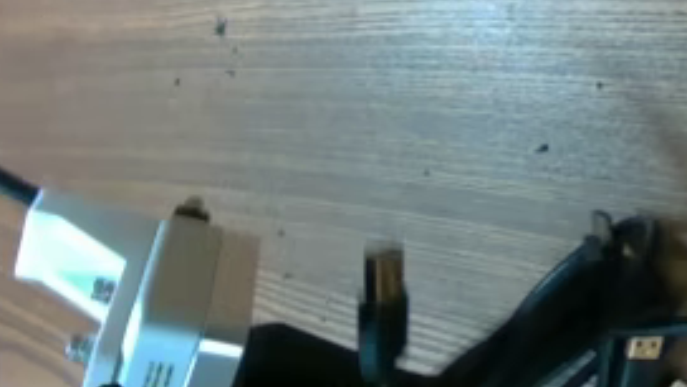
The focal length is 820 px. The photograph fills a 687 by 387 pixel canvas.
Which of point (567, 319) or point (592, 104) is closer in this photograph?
point (567, 319)

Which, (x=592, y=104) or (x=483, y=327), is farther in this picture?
(x=483, y=327)

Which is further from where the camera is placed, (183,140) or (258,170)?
(183,140)

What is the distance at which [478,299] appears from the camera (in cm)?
35.1

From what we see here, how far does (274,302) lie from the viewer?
449mm

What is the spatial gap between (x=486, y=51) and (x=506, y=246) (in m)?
0.081

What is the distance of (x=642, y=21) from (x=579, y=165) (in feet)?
0.198

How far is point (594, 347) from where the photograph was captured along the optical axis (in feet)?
0.869

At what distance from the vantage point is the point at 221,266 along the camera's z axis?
0.194m

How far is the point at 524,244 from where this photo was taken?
33.0cm

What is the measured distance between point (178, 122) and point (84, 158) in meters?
0.106

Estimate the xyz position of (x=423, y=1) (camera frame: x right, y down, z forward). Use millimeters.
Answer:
(35, -83, 351)

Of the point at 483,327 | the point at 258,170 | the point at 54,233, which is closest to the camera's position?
the point at 54,233

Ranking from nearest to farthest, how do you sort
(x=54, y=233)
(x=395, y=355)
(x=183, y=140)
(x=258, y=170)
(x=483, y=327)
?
(x=54, y=233) < (x=395, y=355) < (x=483, y=327) < (x=258, y=170) < (x=183, y=140)

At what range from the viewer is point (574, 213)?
1.021 ft

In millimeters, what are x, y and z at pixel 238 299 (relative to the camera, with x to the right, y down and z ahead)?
(-22, 23, 192)

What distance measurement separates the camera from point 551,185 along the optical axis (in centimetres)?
31.7

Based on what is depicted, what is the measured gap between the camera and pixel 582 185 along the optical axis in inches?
12.08

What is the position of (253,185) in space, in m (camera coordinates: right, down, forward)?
(-0.044, -0.005, 0.448)

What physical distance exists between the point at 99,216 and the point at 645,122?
0.610ft

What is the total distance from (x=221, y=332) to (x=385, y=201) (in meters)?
0.203

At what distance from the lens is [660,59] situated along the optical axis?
277 mm

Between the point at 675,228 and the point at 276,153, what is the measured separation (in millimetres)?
216
